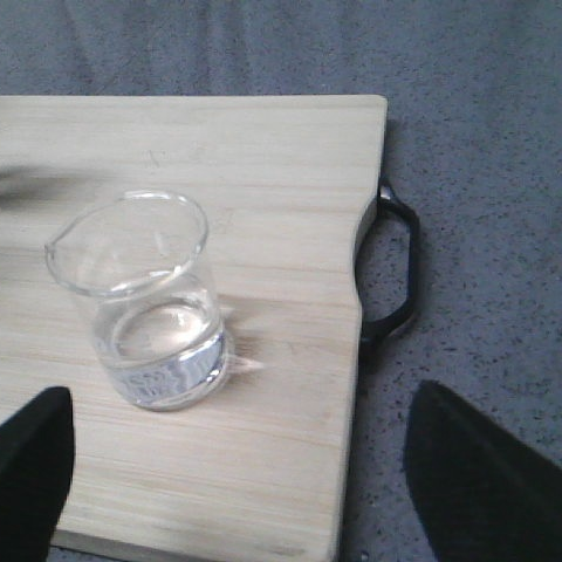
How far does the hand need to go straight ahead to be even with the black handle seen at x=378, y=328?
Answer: 3.8 in ahead.
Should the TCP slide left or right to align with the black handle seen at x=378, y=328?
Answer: I'd say right.
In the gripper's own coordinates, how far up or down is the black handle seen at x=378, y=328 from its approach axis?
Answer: Move the gripper 1.1 in down.
